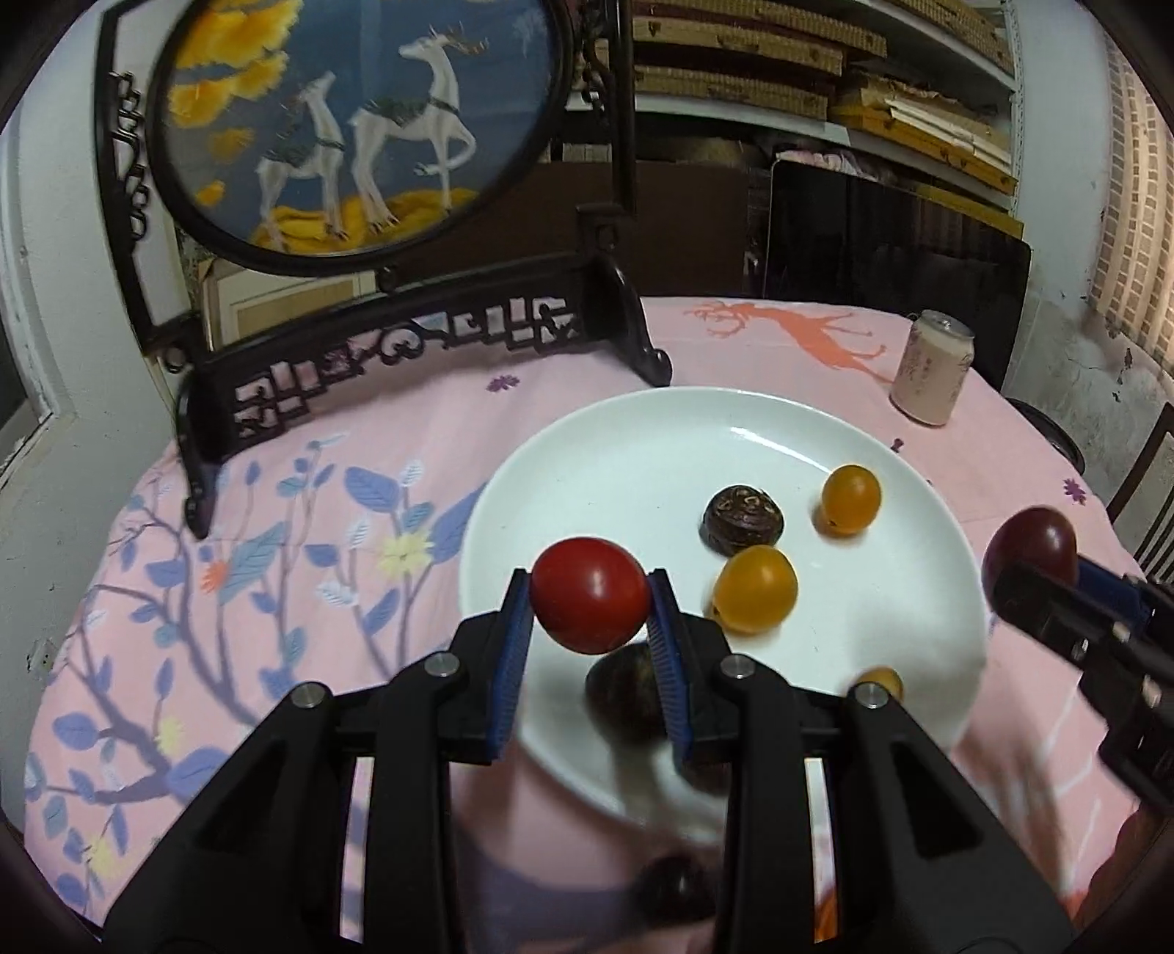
> How wide is the red tomato @ (588, 604) from the gripper's point of view?
3.0 cm
> Pick the farther one: the red tomato @ (588, 604) or the black carved stand @ (410, 346).
The black carved stand
> What's the range from the camera to the white plate @ (609, 456)?
26.0 cm
